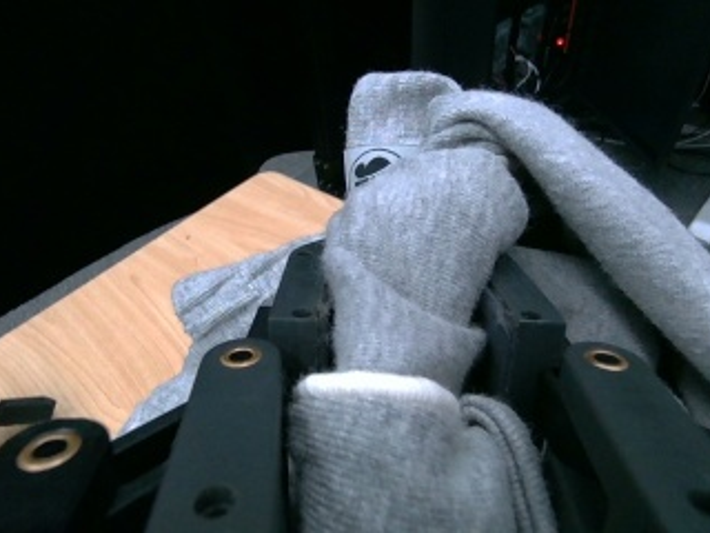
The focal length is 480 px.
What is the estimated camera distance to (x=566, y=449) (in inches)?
2.71

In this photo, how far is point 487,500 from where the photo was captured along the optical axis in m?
0.063

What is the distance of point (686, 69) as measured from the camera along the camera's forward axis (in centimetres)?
122.1

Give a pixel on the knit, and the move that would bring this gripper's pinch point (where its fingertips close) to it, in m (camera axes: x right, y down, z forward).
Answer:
(409,276), offset (0.000, -0.005, -0.034)

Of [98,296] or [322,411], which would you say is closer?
[322,411]

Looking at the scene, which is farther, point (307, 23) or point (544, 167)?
point (307, 23)

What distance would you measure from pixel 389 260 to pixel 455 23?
56.35 inches

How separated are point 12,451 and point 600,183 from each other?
9.8 cm

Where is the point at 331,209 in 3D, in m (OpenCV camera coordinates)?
(-0.028, -0.068, 0.584)

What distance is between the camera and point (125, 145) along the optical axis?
110.7cm

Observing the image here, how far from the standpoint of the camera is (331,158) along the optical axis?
1568mm

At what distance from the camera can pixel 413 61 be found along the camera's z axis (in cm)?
140.4

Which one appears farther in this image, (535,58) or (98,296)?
(535,58)

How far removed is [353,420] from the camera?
6.3 cm

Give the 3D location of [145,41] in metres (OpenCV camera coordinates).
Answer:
(-0.454, -0.487, 1.037)

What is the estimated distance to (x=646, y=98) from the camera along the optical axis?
4.616 feet

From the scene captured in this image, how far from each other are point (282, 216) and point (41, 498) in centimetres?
54.5

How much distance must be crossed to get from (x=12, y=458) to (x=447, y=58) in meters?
1.509
